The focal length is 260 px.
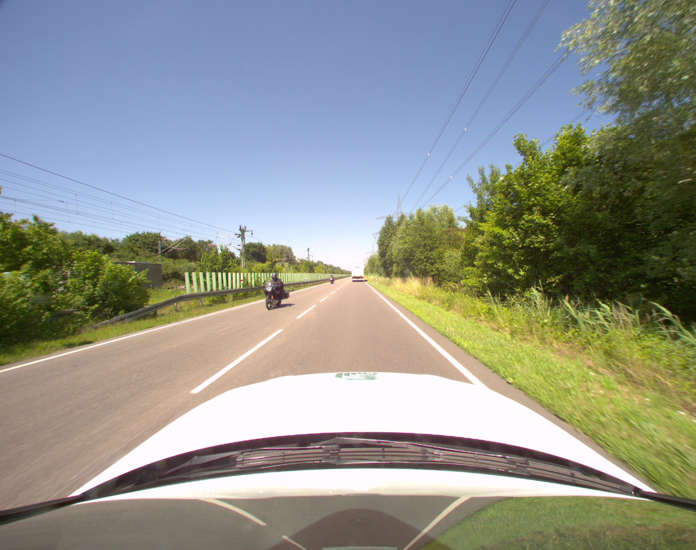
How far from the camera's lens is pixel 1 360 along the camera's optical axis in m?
4.94

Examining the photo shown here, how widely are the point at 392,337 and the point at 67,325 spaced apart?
10.3m

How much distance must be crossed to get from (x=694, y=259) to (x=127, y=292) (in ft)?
56.1

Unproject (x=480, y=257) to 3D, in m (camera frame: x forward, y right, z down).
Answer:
(12.90, 6.32, -0.77)

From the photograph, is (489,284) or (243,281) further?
(243,281)

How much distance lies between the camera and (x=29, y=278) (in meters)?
7.67

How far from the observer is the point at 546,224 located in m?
8.42

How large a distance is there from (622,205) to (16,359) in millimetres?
15661

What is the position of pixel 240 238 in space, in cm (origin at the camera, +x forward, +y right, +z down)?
(3873, -1666, -514)

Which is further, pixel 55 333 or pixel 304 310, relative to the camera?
pixel 304 310

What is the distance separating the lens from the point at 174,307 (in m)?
13.5

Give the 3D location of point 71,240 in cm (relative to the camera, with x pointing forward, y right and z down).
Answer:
(1098, -1185, -138)

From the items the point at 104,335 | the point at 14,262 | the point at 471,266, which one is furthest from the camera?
the point at 471,266

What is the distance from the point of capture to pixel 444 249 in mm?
22073

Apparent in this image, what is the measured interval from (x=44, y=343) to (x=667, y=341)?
12850 mm

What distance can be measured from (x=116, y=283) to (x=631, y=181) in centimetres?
1734

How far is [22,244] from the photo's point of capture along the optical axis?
29.2 ft

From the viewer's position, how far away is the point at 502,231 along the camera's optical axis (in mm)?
9944

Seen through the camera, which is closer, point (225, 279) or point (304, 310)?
point (304, 310)

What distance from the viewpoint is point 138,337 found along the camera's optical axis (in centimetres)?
679

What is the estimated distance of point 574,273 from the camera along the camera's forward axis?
8.88m

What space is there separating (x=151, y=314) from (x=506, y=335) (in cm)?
1376

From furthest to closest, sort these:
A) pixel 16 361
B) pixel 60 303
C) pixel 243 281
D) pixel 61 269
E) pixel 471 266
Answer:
pixel 243 281, pixel 471 266, pixel 61 269, pixel 60 303, pixel 16 361
